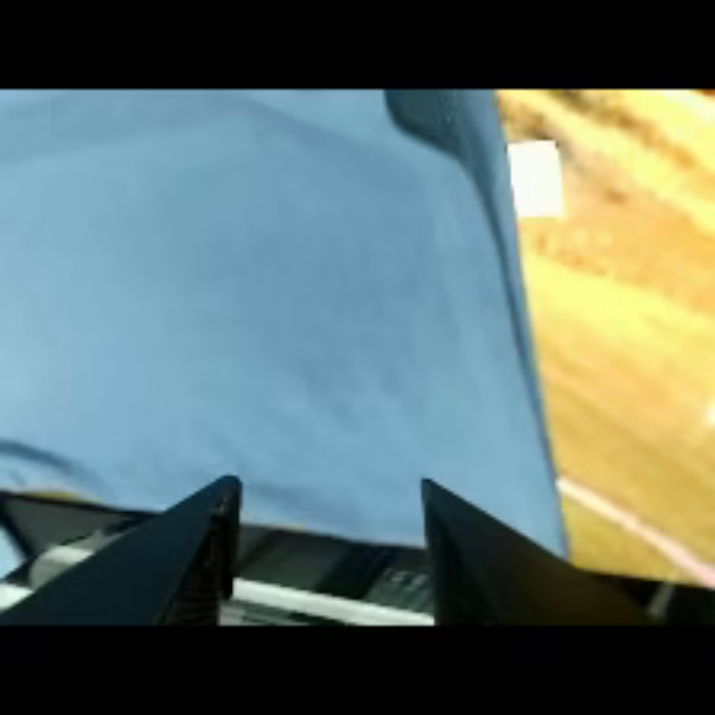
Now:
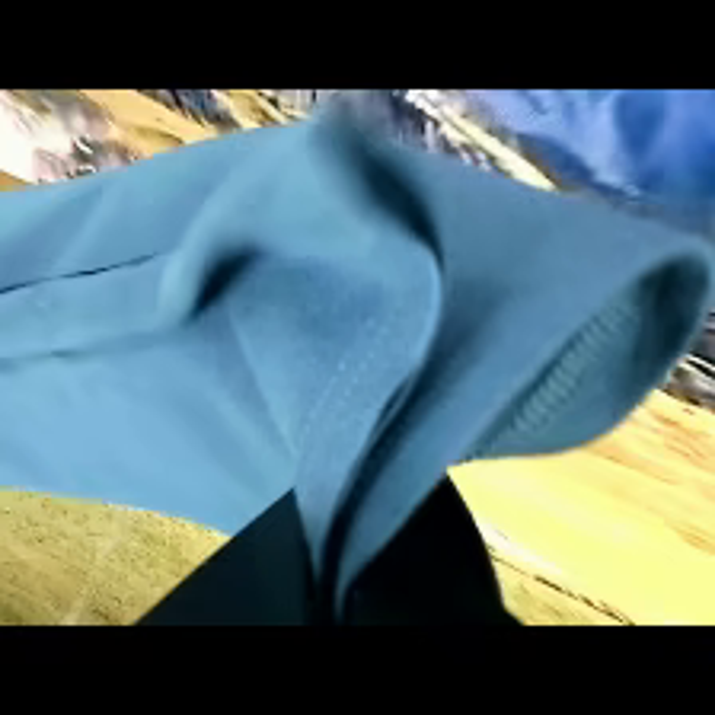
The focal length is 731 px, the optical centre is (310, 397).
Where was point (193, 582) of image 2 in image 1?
on the gripper
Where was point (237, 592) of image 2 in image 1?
on the gripper
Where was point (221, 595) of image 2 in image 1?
on the gripper
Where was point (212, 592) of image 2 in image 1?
on the gripper
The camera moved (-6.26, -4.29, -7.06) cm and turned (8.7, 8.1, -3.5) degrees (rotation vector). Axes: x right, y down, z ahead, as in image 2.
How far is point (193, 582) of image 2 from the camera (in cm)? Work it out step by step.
Same point in image 1: it moves with the camera, so can't triangulate
Depth ≈ 11.0 cm
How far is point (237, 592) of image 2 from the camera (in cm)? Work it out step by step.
Same point in image 1: it moves with the camera, so can't triangulate
Depth ≈ 10.6 cm
